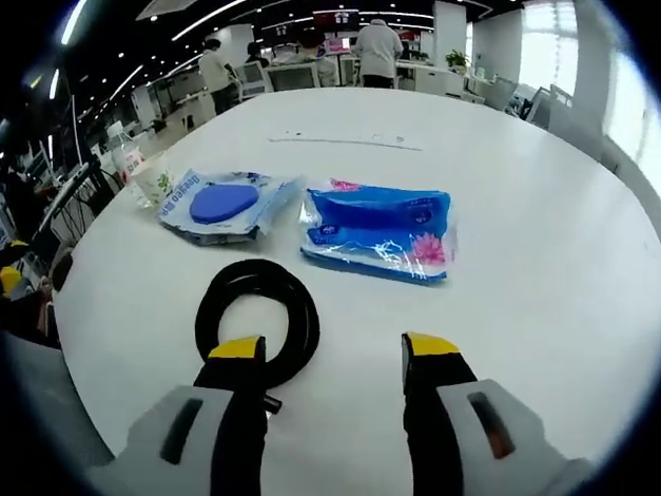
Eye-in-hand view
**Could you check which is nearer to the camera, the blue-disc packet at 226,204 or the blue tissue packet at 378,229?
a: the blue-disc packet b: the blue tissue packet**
b

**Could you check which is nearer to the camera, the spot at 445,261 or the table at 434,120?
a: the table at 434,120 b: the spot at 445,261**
b

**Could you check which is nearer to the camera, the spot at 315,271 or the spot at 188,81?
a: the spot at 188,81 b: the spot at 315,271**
b

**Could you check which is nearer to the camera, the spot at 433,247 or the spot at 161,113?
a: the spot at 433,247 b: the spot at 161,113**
a

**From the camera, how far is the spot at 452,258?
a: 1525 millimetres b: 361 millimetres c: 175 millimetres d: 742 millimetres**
c

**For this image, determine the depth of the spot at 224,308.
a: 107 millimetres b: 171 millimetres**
b

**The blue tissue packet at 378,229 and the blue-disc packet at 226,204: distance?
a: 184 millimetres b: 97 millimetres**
a

